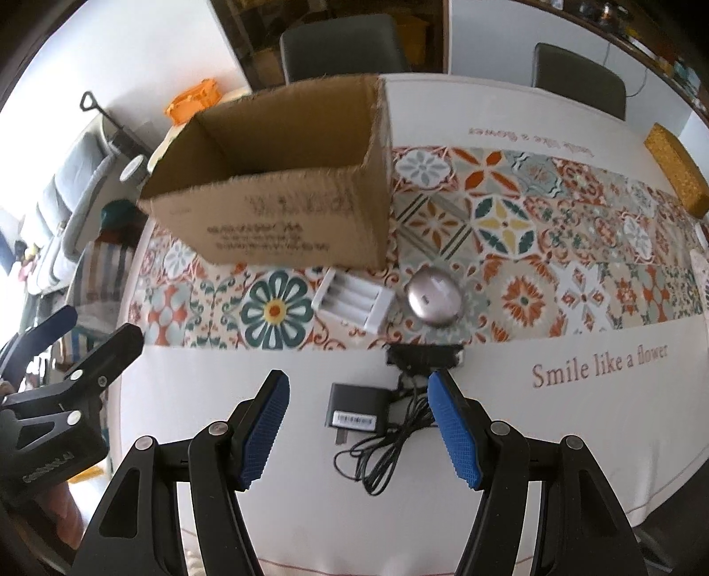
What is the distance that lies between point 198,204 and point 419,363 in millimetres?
233

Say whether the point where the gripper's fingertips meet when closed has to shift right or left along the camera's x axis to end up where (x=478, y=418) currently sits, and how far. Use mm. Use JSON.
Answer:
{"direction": "right", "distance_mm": 38}

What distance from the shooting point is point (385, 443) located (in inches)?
8.48

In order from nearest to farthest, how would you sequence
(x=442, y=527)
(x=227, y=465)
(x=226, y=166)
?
1. (x=227, y=465)
2. (x=442, y=527)
3. (x=226, y=166)

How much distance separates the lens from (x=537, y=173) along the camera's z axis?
0.308m

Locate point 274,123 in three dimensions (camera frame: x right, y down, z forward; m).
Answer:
(-0.097, -0.208, 0.253)

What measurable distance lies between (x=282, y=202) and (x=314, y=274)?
0.408ft

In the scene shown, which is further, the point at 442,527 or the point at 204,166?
the point at 204,166

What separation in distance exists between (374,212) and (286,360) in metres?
0.170

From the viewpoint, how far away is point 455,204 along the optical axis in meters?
0.306

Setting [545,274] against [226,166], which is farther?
[226,166]

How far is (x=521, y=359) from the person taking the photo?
0.778 feet

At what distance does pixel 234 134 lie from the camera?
0.267m

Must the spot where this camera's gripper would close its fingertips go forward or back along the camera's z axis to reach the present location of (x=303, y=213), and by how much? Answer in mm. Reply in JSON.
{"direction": "forward", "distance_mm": 65}

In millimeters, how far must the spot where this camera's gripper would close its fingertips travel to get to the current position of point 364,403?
100

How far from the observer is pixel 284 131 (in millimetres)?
264

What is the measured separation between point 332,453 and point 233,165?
1.256 ft

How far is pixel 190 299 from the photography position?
1.040 feet

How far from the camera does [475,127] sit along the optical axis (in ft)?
1.162

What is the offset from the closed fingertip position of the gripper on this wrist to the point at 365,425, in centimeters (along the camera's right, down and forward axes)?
(0.4, 6.3, 8.1)

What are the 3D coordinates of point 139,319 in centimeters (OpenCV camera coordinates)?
(-34.0, 2.2, 32.4)

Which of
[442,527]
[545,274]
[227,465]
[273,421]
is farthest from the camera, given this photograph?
[545,274]

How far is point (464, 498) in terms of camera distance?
7.92 inches

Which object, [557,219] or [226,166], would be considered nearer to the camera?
[557,219]

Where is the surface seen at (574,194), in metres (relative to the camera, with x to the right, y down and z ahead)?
(0.323, -0.165, 0.289)

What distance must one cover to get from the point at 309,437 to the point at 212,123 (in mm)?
376

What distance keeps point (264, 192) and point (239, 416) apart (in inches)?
5.88
